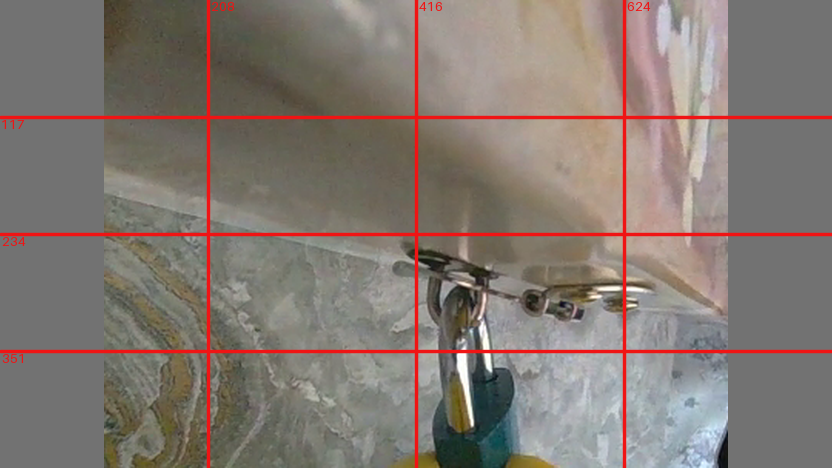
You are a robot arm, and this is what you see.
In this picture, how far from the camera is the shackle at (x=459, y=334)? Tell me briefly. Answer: Measured from the camera, the shackle at (x=459, y=334) is 90 millimeters away.
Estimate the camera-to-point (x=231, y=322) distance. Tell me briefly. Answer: From the lens, point (x=231, y=322) is about 124 millimeters away.
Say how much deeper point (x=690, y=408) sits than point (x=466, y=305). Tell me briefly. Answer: The camera's distance to point (x=690, y=408) is greater than its distance to point (x=466, y=305) by 522 millimeters.
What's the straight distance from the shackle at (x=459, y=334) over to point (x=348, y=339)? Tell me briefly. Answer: The 3D distance between the shackle at (x=459, y=334) and point (x=348, y=339) comes to 70 millimeters.
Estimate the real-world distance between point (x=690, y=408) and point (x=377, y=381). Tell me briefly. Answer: The real-world distance between point (x=690, y=408) and point (x=377, y=381) is approximately 558 millimeters.
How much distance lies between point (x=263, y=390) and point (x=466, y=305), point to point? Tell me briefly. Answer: The distance separating point (x=263, y=390) and point (x=466, y=305) is roughly 63 millimeters.
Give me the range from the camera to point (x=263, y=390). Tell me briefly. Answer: The range from the camera to point (x=263, y=390) is 132 millimeters.
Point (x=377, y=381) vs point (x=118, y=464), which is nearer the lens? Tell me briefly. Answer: Out of point (x=377, y=381) and point (x=118, y=464), closest to the camera is point (x=118, y=464).
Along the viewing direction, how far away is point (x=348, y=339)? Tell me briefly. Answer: Relative to the camera, point (x=348, y=339) sits at a depth of 155 millimeters.
